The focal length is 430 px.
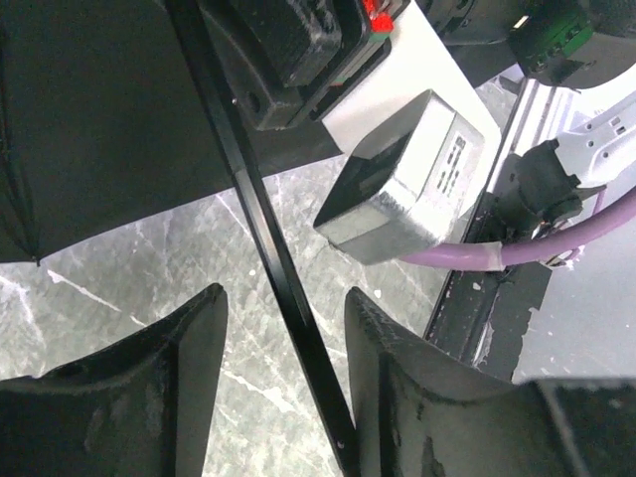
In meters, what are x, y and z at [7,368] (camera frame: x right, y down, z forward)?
(-0.334, 0.139, 0.443)

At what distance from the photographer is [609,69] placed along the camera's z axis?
216 mm

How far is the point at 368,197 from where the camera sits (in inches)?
4.31

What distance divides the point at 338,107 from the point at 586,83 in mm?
155

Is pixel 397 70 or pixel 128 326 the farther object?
pixel 128 326

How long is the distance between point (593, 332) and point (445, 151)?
58.5 cm

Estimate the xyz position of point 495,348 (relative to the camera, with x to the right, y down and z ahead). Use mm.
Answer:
(221, 137, 540)

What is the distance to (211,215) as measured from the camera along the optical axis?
21.54 inches

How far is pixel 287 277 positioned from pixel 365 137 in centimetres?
5.7

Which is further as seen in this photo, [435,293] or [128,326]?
[435,293]

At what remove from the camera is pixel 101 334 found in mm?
472

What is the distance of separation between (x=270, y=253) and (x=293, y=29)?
0.204 ft

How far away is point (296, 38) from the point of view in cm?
11.7

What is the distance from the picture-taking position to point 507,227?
595 millimetres

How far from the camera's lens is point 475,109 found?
128 millimetres

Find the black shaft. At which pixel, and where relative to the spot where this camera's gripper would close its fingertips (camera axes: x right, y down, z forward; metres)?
(274,258), offset (-0.001, -0.013, -0.025)

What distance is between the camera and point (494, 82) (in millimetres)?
720

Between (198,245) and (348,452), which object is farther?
(198,245)
